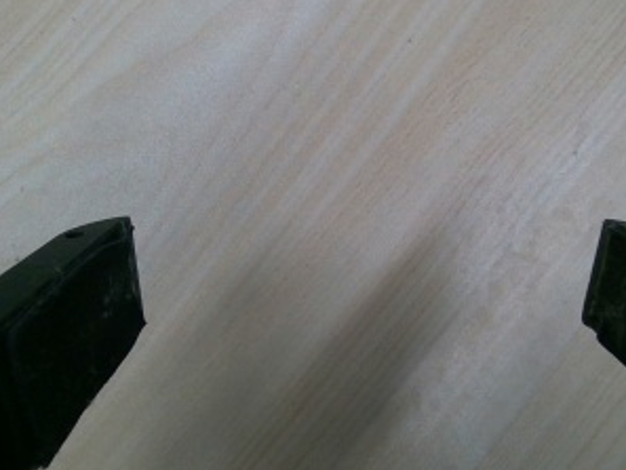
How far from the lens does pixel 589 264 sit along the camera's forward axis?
135mm

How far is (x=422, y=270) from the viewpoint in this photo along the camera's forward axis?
0.132 meters

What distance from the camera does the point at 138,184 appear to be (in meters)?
0.130

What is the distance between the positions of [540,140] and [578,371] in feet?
0.231

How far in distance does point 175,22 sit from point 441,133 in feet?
0.277

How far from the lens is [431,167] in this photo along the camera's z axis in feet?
0.441

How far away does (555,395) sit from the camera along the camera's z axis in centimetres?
13.1

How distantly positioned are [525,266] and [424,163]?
4.3cm

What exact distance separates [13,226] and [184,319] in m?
0.053

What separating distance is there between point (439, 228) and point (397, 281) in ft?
0.066

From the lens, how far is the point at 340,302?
0.131 m

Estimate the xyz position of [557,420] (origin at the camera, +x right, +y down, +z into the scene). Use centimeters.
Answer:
(7.2, 5.5, 13.1)

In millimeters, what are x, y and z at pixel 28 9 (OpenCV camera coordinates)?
(-81, -64, 133)

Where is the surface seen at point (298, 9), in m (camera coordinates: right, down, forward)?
(-0.004, -0.067, 0.136)

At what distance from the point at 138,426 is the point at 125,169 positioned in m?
0.071

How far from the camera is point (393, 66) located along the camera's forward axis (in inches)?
5.35

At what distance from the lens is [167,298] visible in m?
0.129

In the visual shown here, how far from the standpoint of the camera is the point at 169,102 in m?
0.132
